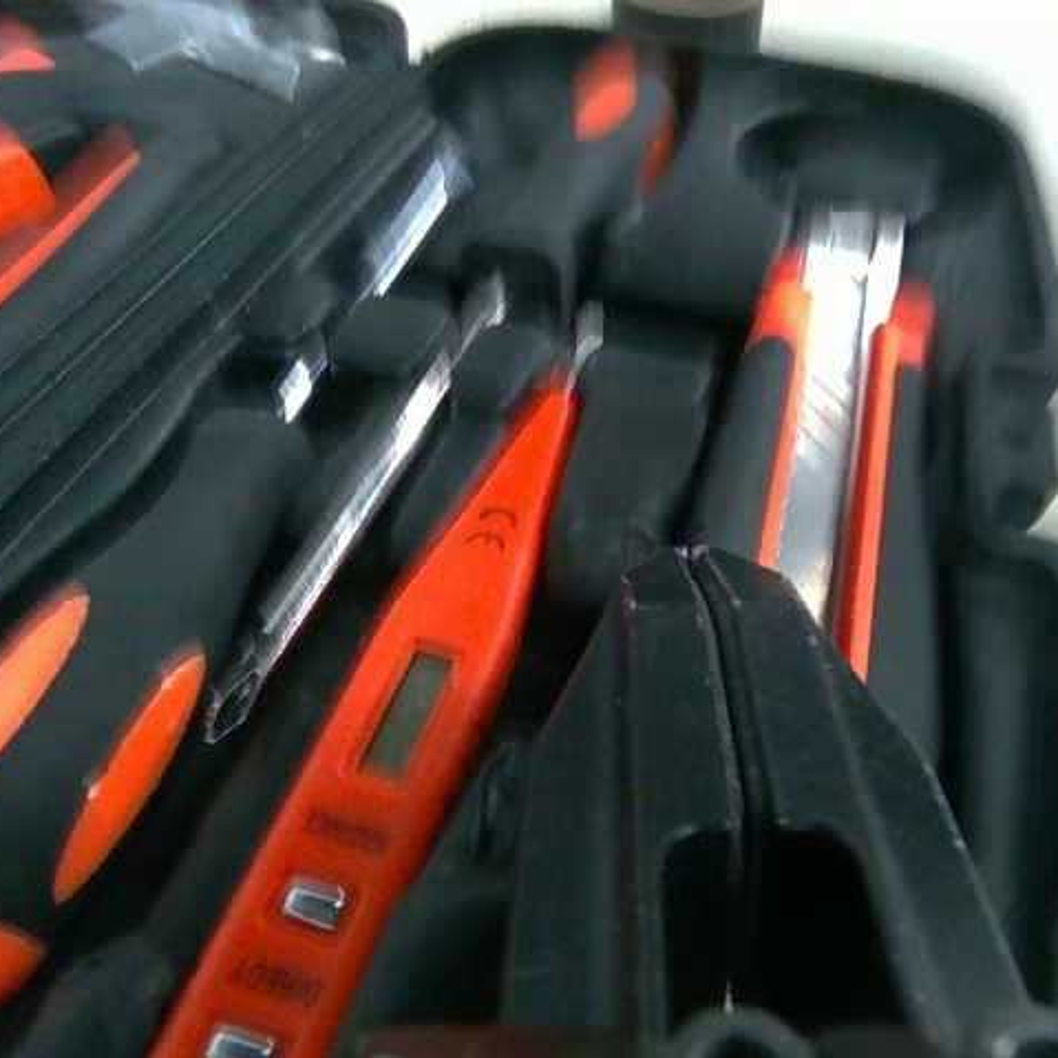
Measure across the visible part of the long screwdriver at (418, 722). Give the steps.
True span ≈ 1.7 cm
Endpoints: (344, 686), (473, 750)
Apparent span = √((473 - 344)² + (750 - 686)²) = 144 px
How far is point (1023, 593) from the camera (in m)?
0.112
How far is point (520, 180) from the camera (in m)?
0.173
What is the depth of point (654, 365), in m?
0.143
